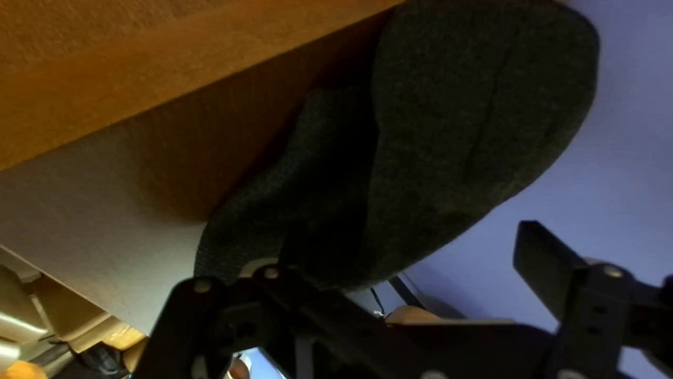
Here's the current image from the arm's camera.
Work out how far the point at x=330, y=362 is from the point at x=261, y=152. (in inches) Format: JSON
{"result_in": 4.1}
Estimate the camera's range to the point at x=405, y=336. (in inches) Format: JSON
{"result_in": 3.4}
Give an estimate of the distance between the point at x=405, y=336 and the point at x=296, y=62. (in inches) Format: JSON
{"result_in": 4.2}
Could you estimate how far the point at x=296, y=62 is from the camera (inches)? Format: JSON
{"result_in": 5.8}
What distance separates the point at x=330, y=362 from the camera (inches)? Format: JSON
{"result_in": 4.0}
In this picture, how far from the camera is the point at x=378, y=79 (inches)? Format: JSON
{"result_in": 6.6}
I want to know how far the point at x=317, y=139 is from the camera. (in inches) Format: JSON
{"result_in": 6.7}
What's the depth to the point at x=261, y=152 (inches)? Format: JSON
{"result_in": 7.0}
